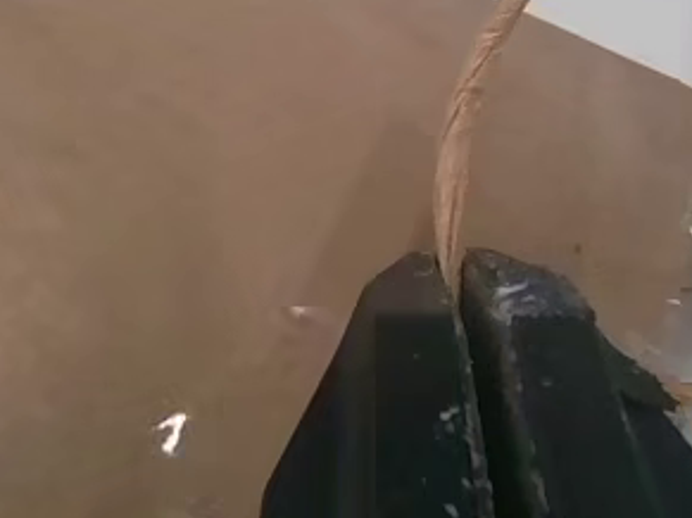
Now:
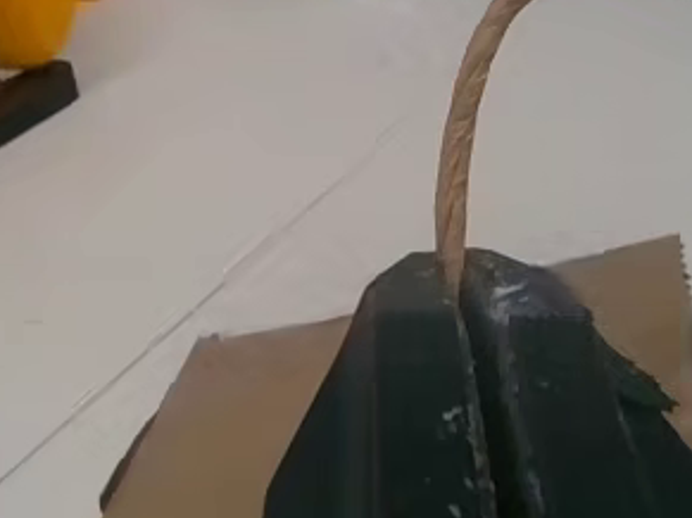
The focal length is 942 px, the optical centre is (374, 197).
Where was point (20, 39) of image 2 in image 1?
out of view
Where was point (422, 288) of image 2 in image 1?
on the gripper
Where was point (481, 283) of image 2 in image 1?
on the gripper
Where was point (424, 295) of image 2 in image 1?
on the gripper
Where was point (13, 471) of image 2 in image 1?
out of view
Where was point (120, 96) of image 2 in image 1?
out of view
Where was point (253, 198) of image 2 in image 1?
out of view
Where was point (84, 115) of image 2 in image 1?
out of view
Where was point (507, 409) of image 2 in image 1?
on the gripper
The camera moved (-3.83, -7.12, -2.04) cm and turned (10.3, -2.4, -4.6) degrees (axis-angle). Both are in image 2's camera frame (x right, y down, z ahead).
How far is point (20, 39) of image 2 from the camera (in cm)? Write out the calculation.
Match in image 1: out of view, so can't triangulate
Depth ≈ 43.8 cm
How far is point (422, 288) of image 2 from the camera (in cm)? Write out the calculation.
Match in image 1: it moves with the camera, so can't triangulate
Depth ≈ 8.4 cm
